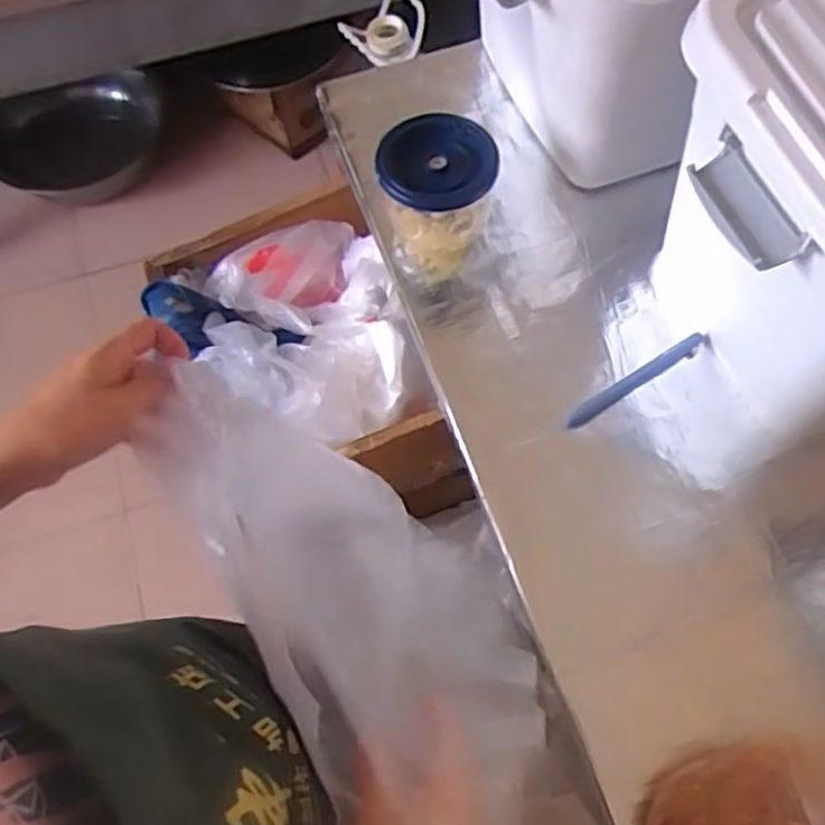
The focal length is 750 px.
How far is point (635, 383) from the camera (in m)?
0.618
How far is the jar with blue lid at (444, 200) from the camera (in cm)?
65.4
